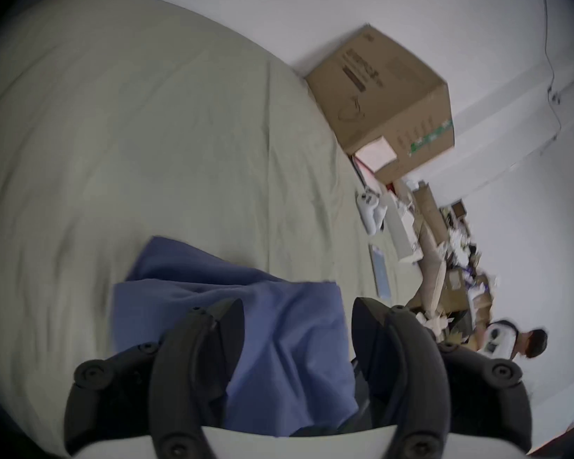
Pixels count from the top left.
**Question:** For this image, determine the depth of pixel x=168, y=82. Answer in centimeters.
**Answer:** Approximately 23.2cm

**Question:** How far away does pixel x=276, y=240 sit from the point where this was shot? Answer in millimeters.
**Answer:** Approximately 275mm

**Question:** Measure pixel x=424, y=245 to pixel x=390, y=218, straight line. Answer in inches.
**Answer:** Approximately 19.5in

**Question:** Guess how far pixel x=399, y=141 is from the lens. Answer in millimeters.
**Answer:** Approximately 703mm

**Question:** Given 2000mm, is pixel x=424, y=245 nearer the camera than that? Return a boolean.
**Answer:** True

